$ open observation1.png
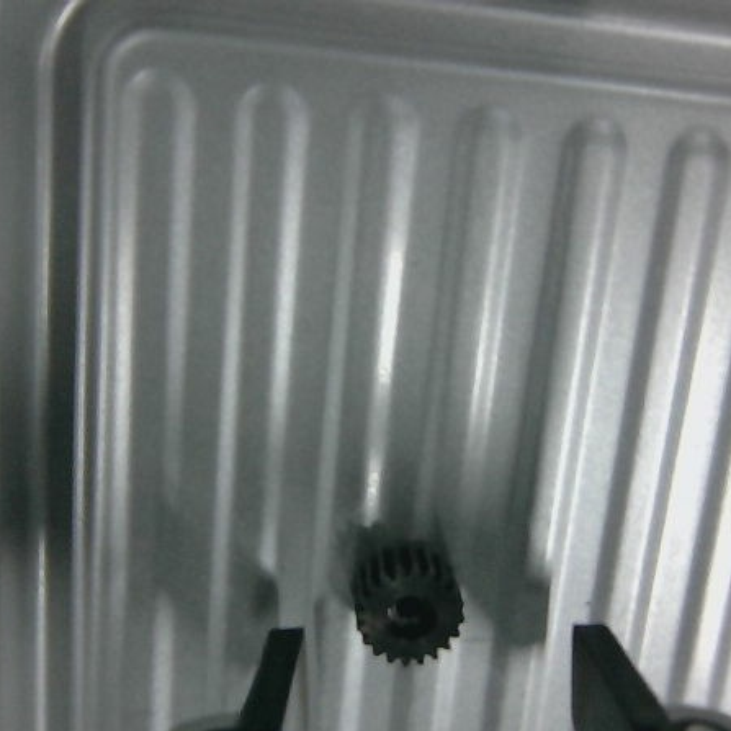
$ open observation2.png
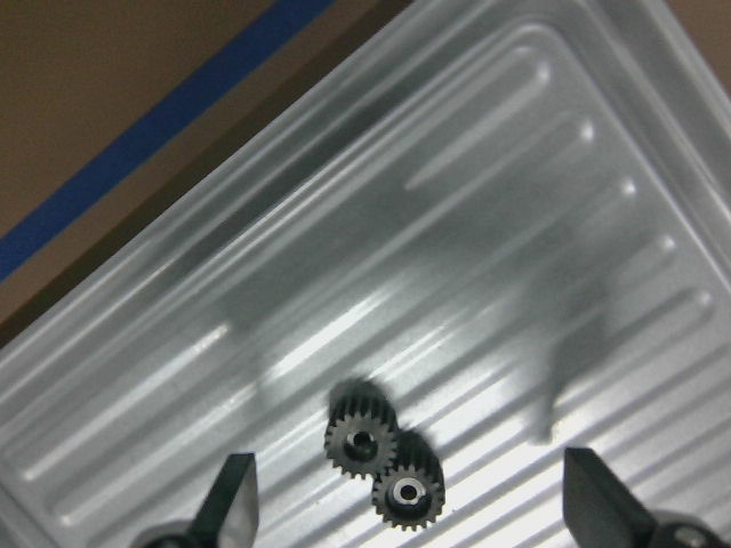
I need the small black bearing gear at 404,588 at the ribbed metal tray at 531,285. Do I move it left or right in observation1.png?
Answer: right
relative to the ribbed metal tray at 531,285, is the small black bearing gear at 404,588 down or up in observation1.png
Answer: down
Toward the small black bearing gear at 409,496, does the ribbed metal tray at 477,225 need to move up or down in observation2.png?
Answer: down
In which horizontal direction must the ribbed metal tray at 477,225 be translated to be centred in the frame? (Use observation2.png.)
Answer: left
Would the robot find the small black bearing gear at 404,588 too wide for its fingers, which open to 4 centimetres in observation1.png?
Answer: no
